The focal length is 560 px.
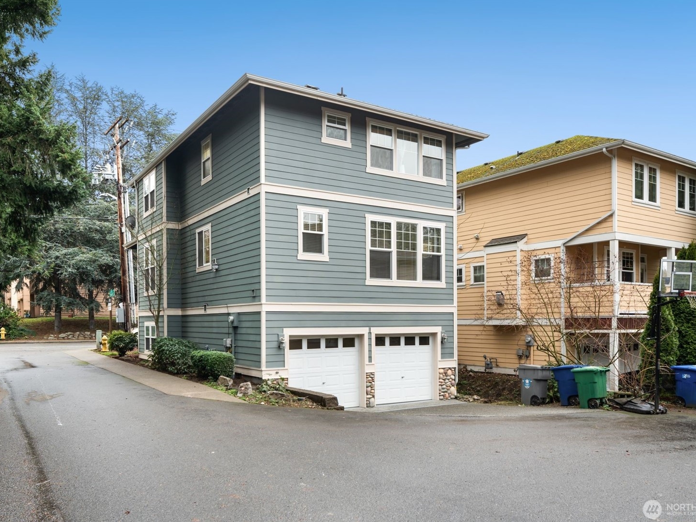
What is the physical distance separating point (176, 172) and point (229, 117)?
4.88 metres

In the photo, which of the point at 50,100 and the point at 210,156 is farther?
the point at 210,156

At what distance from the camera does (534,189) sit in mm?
20657

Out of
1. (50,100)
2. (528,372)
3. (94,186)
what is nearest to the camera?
(50,100)

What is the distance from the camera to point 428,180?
1696 cm

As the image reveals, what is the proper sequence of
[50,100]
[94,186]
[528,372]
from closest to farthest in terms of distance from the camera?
[50,100] < [528,372] < [94,186]

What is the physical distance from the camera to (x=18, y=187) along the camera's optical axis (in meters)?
11.6

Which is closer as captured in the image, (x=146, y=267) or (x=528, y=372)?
(x=528, y=372)

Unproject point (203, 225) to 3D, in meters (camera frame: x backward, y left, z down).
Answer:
(-17.48, 4.55, -1.11)

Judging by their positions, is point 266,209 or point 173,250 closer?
point 266,209

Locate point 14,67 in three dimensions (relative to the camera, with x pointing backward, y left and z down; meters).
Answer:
(-13.25, 8.06, -4.67)

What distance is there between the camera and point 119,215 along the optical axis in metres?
25.4

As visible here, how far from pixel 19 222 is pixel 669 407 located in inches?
622

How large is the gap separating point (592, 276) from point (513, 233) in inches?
171

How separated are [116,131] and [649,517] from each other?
26751 mm

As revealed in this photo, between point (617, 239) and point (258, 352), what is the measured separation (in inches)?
461

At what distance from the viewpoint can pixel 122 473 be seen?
6500mm

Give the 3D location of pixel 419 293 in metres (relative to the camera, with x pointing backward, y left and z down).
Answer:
(-16.47, -2.08, 0.95)

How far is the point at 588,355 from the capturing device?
1905cm

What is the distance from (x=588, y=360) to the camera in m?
17.8

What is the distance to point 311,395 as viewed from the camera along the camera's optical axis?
12.7 meters

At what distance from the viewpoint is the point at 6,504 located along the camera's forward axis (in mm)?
5386

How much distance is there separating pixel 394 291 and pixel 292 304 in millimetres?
3329
